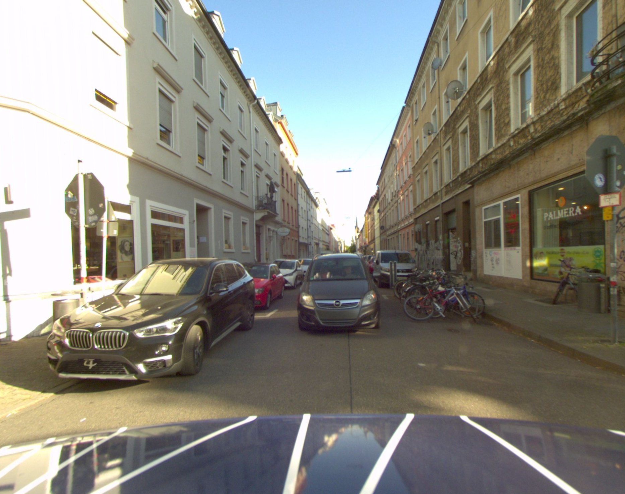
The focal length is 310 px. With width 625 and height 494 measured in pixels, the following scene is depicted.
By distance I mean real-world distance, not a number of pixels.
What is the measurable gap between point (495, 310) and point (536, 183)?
4041 millimetres

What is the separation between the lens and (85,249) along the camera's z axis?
10.6m

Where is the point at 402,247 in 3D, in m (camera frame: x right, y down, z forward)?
(9.72, 0.13, 33.54)

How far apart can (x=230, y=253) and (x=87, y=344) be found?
498 inches

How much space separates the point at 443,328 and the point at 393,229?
113 feet

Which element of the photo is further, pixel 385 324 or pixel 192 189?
pixel 192 189

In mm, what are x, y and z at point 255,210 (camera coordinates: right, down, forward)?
(-3843, -2373, 20347)

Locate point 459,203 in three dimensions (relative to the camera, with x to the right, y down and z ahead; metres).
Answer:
(7.50, -2.19, 15.98)

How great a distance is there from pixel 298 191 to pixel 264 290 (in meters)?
29.8

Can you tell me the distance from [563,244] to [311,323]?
36.1 feet

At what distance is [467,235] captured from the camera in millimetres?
15472

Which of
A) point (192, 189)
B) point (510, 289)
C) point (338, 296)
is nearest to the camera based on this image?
point (338, 296)

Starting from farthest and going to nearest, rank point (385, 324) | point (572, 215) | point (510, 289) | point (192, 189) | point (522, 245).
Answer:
point (192, 189)
point (510, 289)
point (522, 245)
point (572, 215)
point (385, 324)

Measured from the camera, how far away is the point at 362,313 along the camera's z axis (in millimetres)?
5885

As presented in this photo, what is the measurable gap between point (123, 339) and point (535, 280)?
35.6 ft

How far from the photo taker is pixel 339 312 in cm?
573

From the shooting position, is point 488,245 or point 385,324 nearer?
point 385,324

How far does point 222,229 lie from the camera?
15202 mm

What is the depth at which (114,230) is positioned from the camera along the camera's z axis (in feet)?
22.8

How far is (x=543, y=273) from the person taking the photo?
9127 millimetres

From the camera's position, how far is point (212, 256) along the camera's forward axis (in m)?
14.1

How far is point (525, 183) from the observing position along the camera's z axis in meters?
9.86

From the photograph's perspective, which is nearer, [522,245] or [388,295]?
[522,245]
